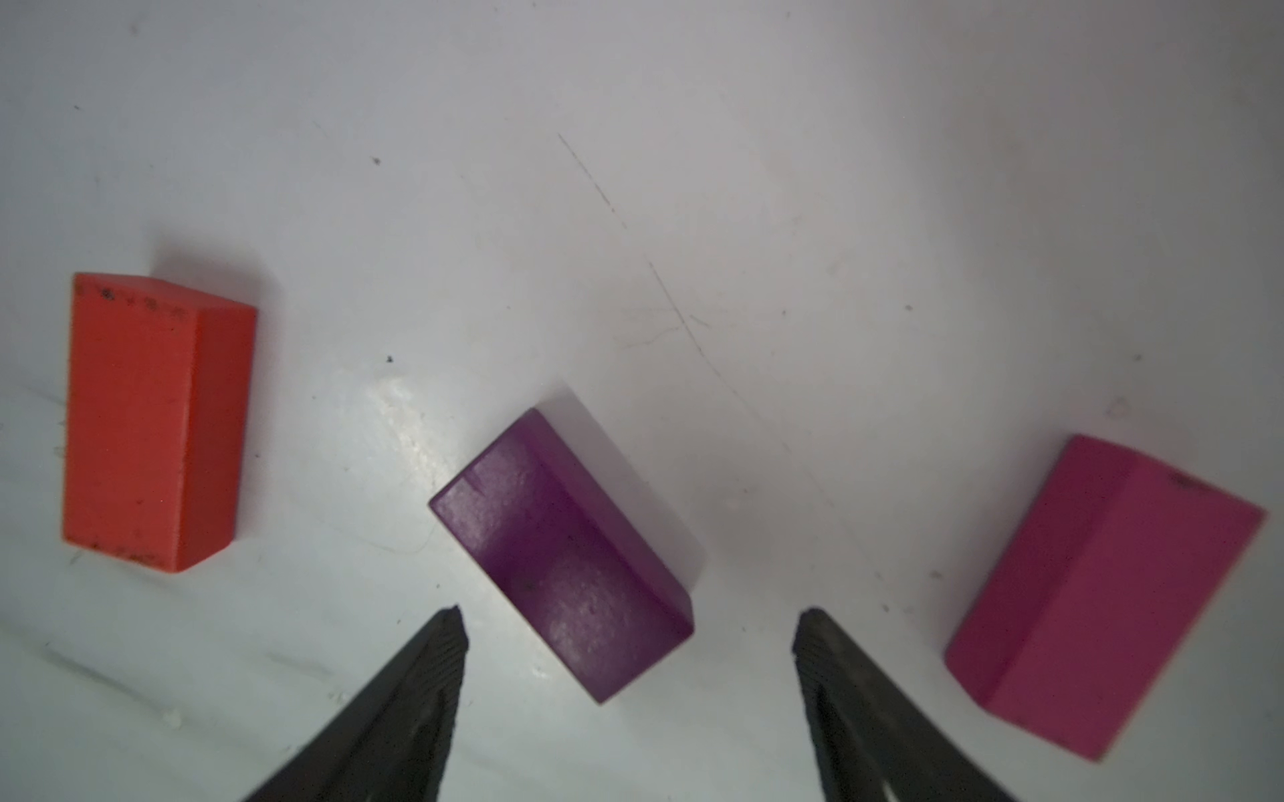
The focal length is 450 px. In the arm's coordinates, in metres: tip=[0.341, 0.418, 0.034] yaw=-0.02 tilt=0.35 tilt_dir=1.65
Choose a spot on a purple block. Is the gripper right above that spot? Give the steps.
Purple block: at (556, 549)
Where the gripper would land: (630, 630)
Error right in the picture: about -0.016 m
Error up in the picture: about 0.017 m
Picture right, in the arm's axes = (cos(yaw), sin(yaw)) = (cos(-0.02), sin(-0.02)) = (1.000, -0.020)
Picture up, in the arm's axes = (-sin(yaw), cos(yaw)) = (0.020, 1.000)
Move = error right * picture right + error up * picture up = -0.016 * (1.000, -0.020) + 0.017 * (0.020, 1.000) = (-0.016, 0.017) m
Goal = tip + move = (0.341, 0.418) + (-0.016, 0.017) = (0.325, 0.435) m
Length of the move = sqrt((-0.016)^2 + 0.017^2) = 0.023 m
Lined up (within 0.02 m)? 0.023 >= 0.02, so no
